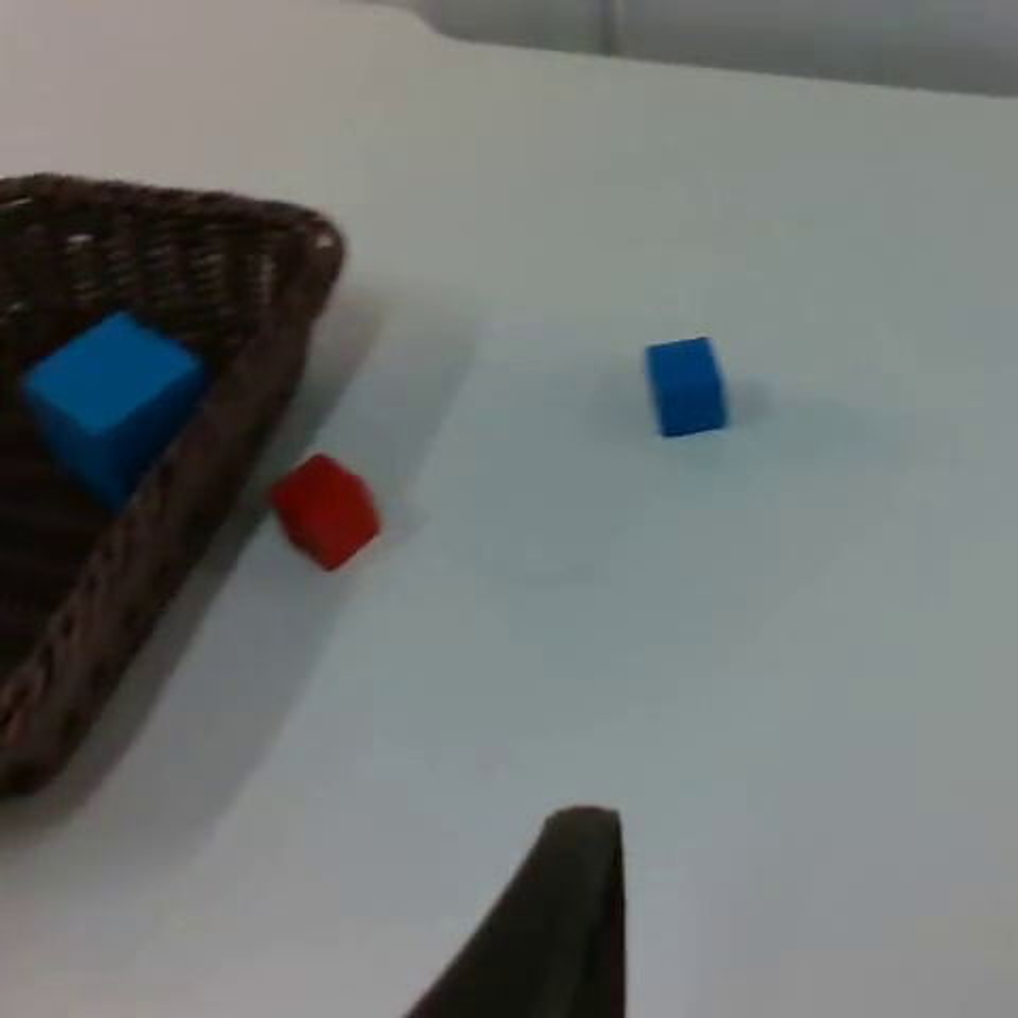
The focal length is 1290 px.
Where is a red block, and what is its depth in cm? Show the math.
Position in the image: (325, 512)
Edge pixels: (292, 468), (359, 550)
Span in the image = √((359 - 292)² + (550 - 468)²) = 106 px
Real span ≈ 4.1 cm
Depth = focal length × real span / span in the image = 1290 × 4.1 / 106 = 49.9 cm
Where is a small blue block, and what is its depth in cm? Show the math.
Position in the image: (683, 387)
Edge pixels: (679, 340), (695, 434)
Span in the image = √((695 - 679)² + (434 - 340)²) = 95 px
Real span ≈ 4.0 cm
Depth = focal length × real span / span in the image = 1290 × 4.0 / 95 = 54.3 cm
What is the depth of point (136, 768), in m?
0.459
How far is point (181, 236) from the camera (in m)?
0.575
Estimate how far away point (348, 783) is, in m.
0.450
